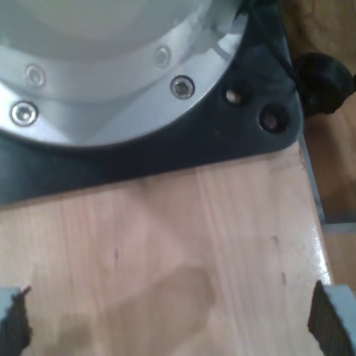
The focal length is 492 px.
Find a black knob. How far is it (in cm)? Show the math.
Position in the image: (323, 81)
Edge pixels: (319, 53), (332, 112)
Apparent size = sqrt((332 - 319)^2 + (112 - 53)^2) = 60 px
Physical size: about 2.5 cm
Distance from the camera = focal length * physical size / apparent size = 492 * 2.5 / 60 = 20.5 cm
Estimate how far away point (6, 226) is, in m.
0.176
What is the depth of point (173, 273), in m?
0.182
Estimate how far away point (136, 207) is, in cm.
18.3
